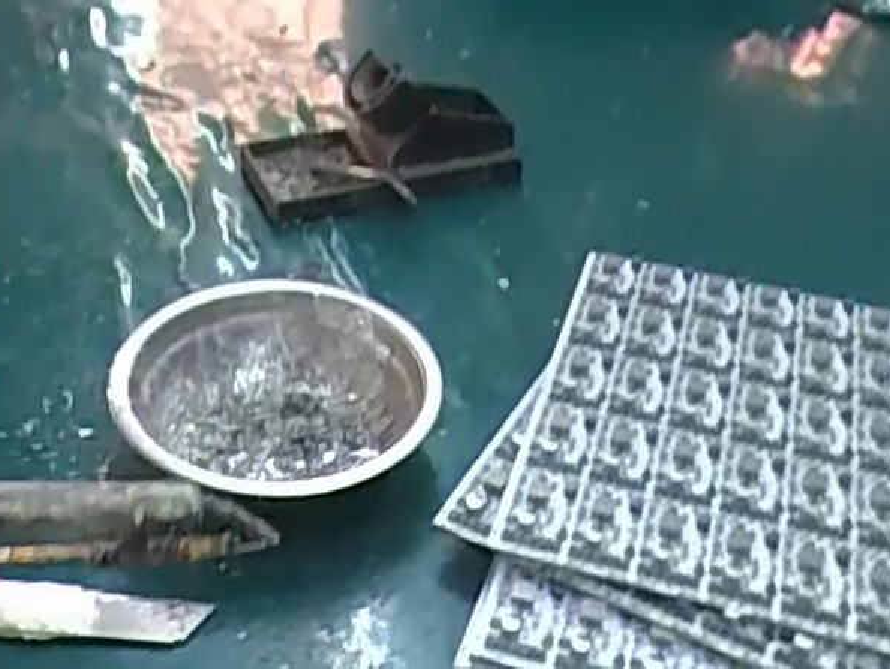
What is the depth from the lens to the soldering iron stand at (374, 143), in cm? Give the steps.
Opposite edges: (242, 175), (510, 120)
Physical span across the line of sight ≈ 15.0 cm
Apparent span = √((510 − 242)² + (175 − 120)²) = 274 px
Focal length ≈ 1140 px
Depth = focal length × physical span / apparent span = 1140 × 15.0 / 274 = 62.4 cm
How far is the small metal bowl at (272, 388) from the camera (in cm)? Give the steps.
Opposite edges: (105, 388), (442, 388)
Physical span across the line of sight ≈ 13.8 cm
Apparent span = 442 − 105 = 337 px
Depth = focal length × physical span / apparent span = 1140 × 13.8 / 337 = 46.7 cm
